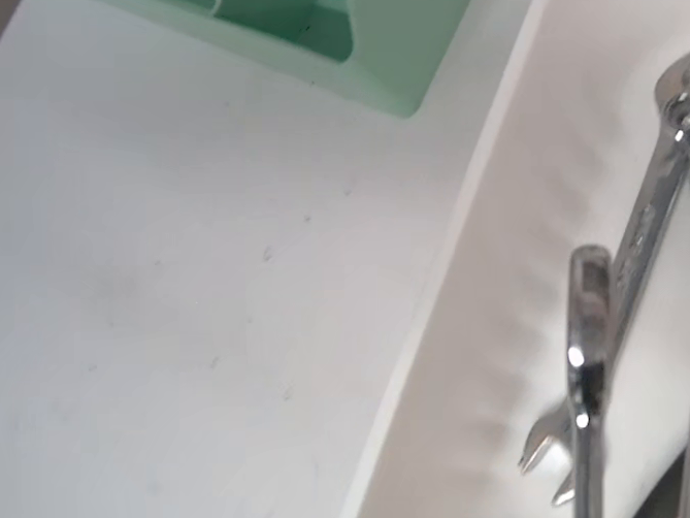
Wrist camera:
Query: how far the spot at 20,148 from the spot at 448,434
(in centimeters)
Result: 32.9 cm.
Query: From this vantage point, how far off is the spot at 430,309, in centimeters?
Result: 19.1 cm.
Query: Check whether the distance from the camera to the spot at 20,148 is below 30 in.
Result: Yes.
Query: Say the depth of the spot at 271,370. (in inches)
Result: 11.9 in.
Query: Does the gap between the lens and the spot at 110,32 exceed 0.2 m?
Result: Yes.
